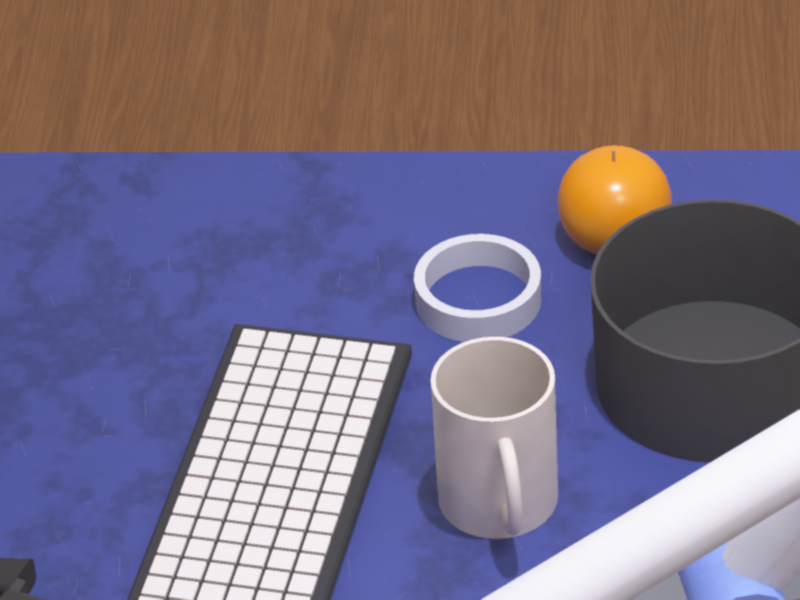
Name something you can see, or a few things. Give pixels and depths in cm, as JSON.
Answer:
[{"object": "mug", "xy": [495, 437], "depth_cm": 227.2}]

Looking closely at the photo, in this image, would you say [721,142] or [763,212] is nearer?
[763,212]

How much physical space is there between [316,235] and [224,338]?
0.13m

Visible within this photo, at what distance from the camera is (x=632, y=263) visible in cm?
244.7

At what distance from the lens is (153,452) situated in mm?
2414

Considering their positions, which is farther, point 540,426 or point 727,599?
point 540,426

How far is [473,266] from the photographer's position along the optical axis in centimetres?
254.3

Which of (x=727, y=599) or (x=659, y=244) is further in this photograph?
(x=659, y=244)

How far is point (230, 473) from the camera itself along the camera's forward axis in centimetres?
237.0

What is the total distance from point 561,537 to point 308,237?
365 mm

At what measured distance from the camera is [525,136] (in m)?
3.88

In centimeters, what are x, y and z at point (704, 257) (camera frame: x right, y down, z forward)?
(21.7, -3.0, 246.9)

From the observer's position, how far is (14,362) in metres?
2.49

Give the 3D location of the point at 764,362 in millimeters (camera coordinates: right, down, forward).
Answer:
(243, 42, 2319)

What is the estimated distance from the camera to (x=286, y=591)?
228.9 centimetres

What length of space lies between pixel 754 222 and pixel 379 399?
29.2cm

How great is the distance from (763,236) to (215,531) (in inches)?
17.48

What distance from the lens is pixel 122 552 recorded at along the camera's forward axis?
234.3 cm
